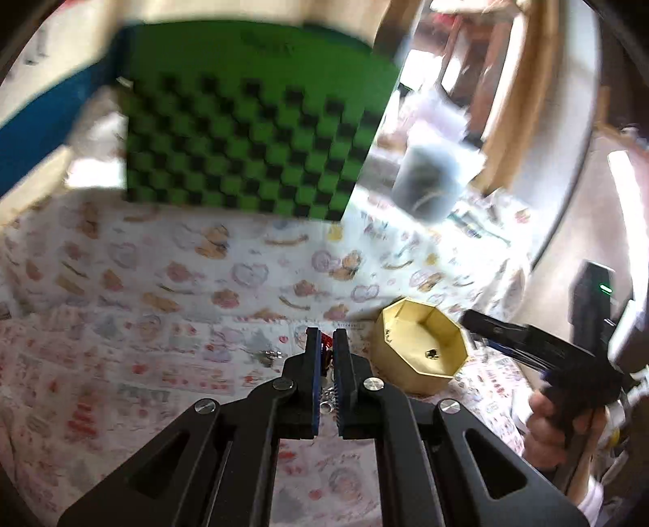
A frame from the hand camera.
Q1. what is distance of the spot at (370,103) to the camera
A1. ~13.4cm

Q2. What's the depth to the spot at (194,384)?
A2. ~18.4cm

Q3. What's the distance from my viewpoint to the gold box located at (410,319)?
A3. ~33.8cm

